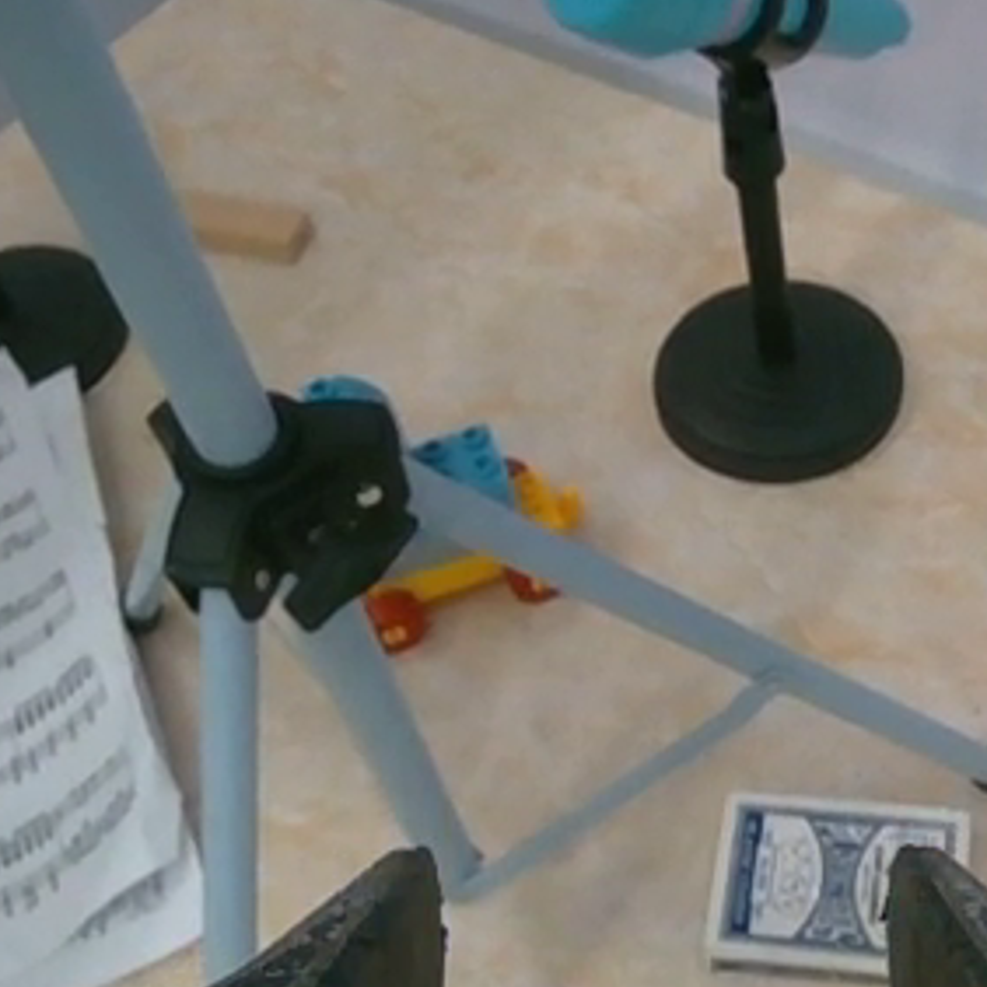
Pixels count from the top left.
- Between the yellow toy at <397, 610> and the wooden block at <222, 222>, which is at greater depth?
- Probably the wooden block.
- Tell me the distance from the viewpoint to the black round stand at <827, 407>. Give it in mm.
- About 664 mm.
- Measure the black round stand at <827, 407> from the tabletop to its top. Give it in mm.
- It's 18 mm tall.
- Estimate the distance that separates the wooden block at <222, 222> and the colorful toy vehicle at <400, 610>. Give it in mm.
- Approximately 273 mm.
